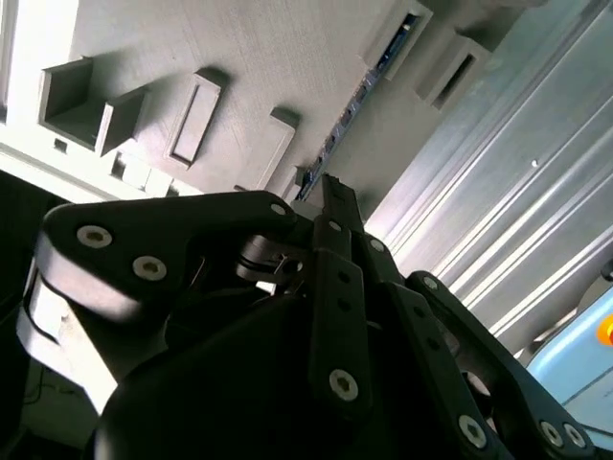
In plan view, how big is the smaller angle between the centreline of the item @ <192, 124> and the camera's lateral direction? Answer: 62 degrees
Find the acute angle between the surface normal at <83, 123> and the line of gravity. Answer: 84 degrees
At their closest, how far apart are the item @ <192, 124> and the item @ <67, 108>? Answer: 2 cm
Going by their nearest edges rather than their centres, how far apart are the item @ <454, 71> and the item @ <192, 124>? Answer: 11 cm
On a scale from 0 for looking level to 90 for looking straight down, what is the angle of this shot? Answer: 58 degrees
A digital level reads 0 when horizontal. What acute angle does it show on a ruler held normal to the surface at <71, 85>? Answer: 4 degrees
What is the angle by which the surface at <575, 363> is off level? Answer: 2 degrees
